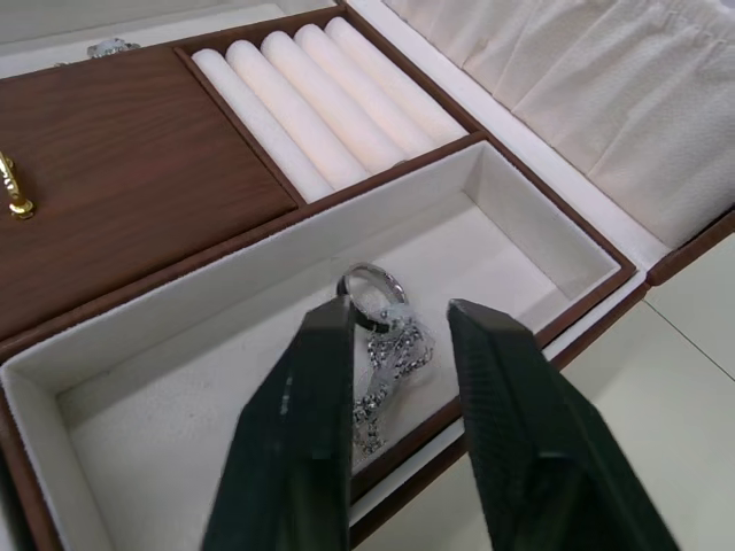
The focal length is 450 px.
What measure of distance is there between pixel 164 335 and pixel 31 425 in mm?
35

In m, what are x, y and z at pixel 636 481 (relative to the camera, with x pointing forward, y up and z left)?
(0.059, -0.027, -0.036)

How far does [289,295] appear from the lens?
0.442 ft

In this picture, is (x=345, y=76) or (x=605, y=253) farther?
(x=345, y=76)

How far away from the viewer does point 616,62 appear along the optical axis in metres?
0.15

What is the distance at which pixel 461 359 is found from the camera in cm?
9.0

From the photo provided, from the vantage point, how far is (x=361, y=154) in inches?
5.86

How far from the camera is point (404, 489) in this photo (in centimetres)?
9.7

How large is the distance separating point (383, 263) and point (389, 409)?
0.05m

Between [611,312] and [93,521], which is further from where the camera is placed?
[611,312]

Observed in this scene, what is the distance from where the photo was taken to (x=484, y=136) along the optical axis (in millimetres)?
158

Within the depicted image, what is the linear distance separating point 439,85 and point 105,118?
11.8cm

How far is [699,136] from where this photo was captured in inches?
5.44

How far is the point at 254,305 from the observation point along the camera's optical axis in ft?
0.43

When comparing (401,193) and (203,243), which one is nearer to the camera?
(203,243)

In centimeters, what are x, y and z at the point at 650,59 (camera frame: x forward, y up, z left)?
(14.1, 6.9, -9.1)

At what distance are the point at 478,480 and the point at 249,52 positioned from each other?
0.521ft
